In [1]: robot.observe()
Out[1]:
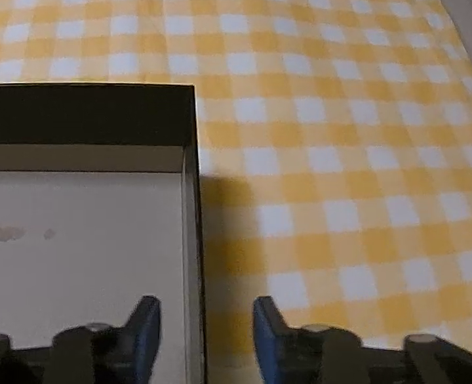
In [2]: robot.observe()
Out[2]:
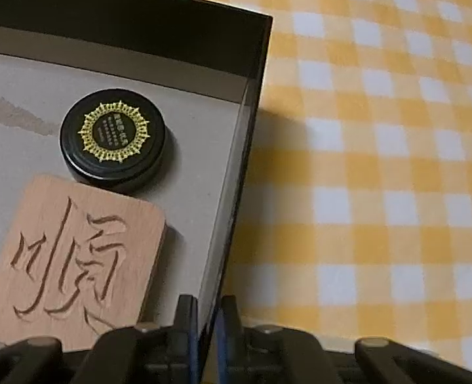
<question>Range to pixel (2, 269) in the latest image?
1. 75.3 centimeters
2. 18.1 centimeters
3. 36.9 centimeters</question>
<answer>2</answer>
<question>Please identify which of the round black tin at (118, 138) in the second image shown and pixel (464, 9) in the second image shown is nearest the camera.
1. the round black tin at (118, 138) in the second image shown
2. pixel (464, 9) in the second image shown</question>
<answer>1</answer>
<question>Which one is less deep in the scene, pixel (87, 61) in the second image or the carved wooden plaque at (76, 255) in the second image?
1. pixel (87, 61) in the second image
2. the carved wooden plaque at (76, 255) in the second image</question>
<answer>2</answer>
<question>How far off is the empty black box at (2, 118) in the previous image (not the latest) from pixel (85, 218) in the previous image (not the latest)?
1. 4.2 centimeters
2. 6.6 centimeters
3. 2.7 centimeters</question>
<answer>2</answer>
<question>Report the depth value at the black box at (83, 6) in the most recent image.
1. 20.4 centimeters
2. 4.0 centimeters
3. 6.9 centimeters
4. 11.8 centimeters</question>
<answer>1</answer>
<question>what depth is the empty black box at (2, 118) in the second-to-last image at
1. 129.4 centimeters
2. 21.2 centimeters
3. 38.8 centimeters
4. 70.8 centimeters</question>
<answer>2</answer>
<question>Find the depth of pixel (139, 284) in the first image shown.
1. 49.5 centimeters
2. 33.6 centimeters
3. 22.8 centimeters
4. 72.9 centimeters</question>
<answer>3</answer>
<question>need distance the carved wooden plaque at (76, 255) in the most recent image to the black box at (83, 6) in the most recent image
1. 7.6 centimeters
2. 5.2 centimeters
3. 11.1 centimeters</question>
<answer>3</answer>
